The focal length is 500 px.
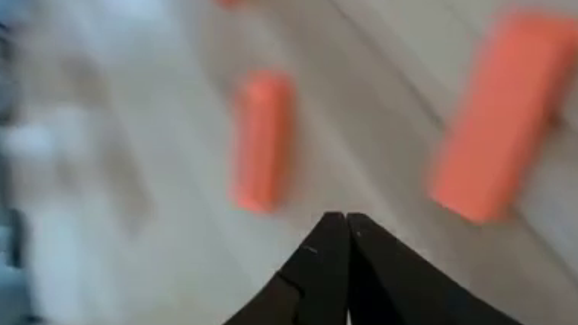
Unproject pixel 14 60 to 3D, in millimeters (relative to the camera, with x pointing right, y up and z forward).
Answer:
(-277, 104, 501)

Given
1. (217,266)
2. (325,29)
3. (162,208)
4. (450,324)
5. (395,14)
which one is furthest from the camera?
(162,208)

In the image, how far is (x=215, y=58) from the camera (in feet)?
0.802

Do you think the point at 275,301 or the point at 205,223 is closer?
the point at 275,301

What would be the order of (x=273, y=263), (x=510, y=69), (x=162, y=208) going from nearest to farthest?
1. (x=510, y=69)
2. (x=273, y=263)
3. (x=162, y=208)

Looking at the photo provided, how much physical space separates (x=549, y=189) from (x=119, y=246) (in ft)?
0.876

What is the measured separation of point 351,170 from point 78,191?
267 mm

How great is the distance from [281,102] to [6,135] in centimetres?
43.1

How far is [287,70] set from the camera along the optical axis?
0.206 m

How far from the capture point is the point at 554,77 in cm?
12.1

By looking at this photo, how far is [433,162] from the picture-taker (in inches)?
6.14

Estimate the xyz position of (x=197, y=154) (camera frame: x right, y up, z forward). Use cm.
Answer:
(-4.7, 0.4, 25.6)

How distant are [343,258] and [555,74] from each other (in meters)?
0.079

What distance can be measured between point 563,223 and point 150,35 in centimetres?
24.4

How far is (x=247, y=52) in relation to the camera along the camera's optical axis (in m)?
0.226

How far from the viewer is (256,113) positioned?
204mm

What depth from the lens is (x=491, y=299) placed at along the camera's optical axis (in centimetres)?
14.3

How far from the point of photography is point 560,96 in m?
0.127

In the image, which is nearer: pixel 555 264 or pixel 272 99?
pixel 555 264

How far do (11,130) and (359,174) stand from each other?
45.6 cm

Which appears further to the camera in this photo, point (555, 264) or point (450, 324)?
point (555, 264)

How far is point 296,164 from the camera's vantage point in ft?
0.664

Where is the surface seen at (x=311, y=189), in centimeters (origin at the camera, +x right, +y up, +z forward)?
(0.9, -1.1, 19.6)
